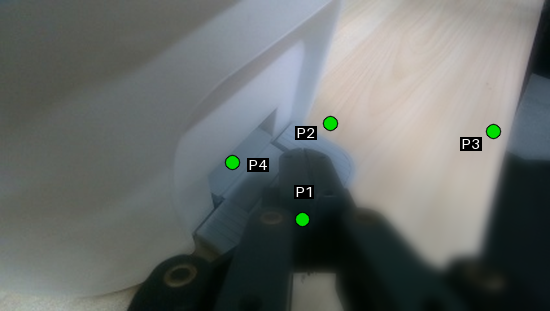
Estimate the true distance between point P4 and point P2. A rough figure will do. 0.07 m or so.
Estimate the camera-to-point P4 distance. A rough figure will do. I'd say 0.11 m.
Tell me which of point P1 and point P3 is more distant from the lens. It would be point P3.
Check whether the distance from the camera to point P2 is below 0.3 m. Yes
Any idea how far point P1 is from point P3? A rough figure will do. Looks like 0.15 m.
